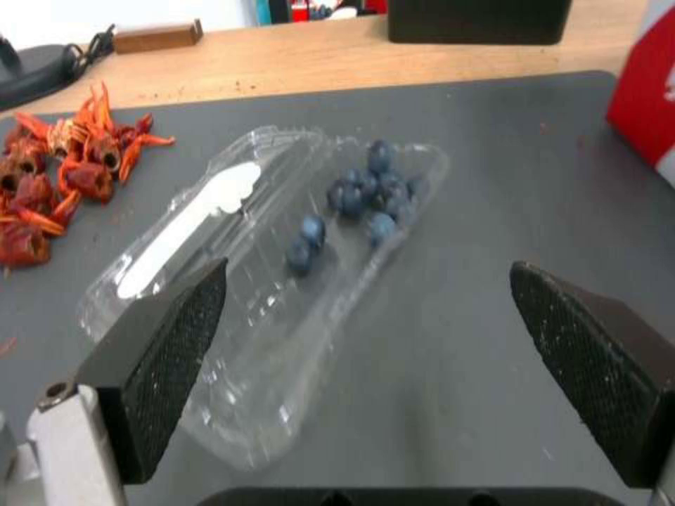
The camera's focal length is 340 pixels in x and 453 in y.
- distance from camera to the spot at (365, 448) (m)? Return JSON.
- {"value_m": 0.172}
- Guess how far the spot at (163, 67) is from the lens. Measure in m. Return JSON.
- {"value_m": 0.544}
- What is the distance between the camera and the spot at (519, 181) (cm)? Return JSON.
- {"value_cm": 28.1}
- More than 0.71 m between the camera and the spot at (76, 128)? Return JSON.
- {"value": false}
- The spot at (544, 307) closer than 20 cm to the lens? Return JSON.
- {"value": true}
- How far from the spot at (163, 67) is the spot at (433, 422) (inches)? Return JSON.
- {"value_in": 22.7}
